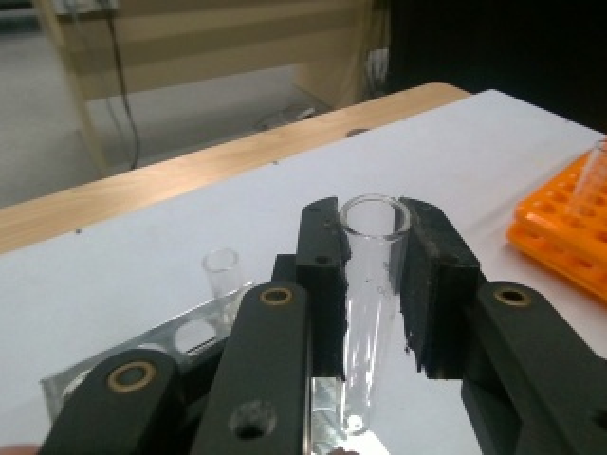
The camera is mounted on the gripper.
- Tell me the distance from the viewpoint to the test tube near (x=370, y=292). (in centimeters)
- about 9.4 cm
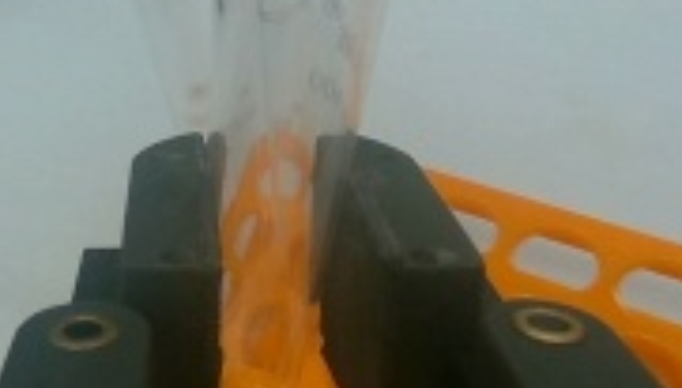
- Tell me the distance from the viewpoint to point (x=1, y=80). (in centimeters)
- about 32.6 cm
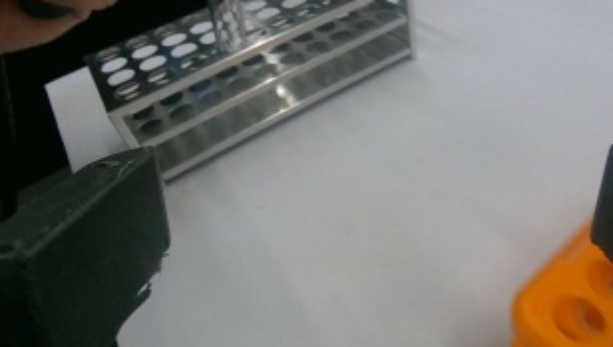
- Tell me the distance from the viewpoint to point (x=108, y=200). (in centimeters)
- about 7.1 cm
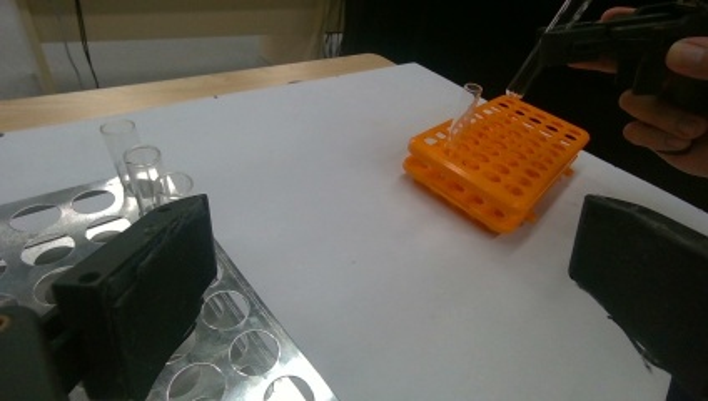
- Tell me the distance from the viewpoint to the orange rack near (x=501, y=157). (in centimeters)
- about 35.9 cm
